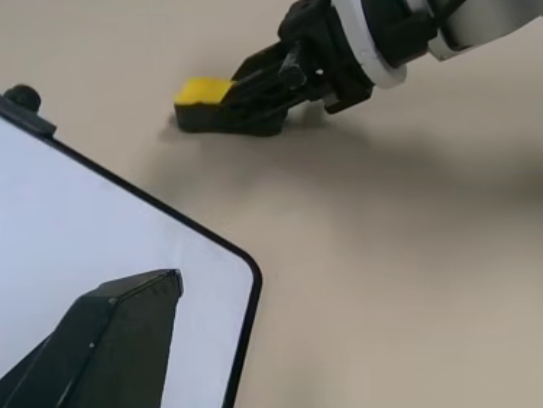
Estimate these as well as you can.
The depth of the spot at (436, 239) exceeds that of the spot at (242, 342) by 0.04 m.
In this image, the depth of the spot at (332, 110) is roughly 0.36 m.
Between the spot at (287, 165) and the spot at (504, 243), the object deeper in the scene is the spot at (287, 165).
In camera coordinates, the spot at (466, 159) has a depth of 0.34 m.
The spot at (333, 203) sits 0.32 m from the camera.
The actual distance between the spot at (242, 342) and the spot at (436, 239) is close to 0.12 m.
